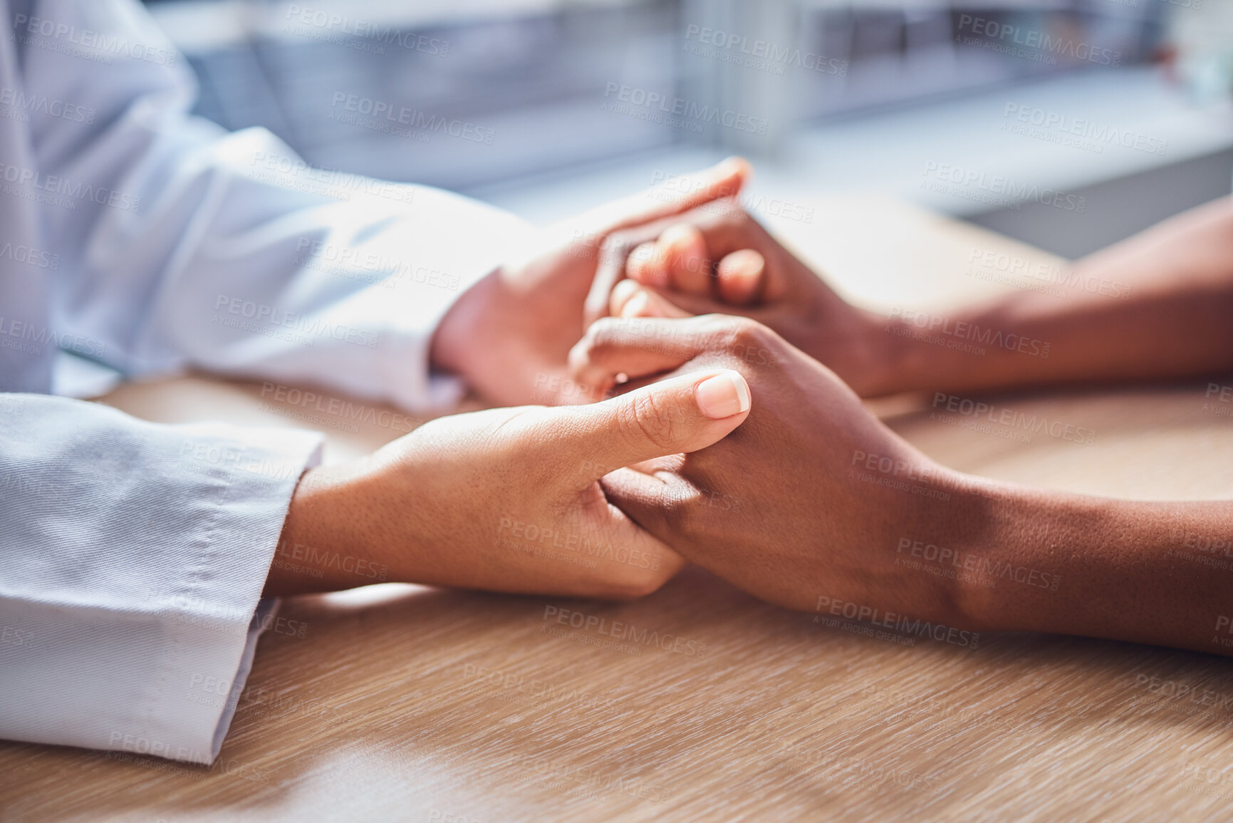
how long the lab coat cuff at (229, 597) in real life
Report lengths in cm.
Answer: ~14.0 cm
